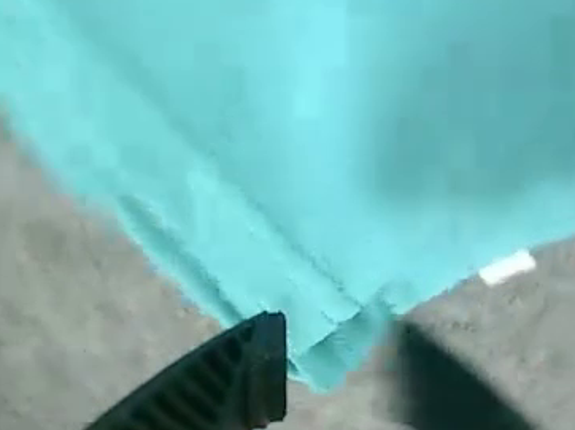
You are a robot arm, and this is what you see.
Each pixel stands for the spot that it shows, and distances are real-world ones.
the spot at (451, 267)–the spot at (29, 402) distance: 129mm
viewer distance to the spot at (156, 265): 193mm
the spot at (451, 267) vs the spot at (29, 402) farther: the spot at (29, 402)
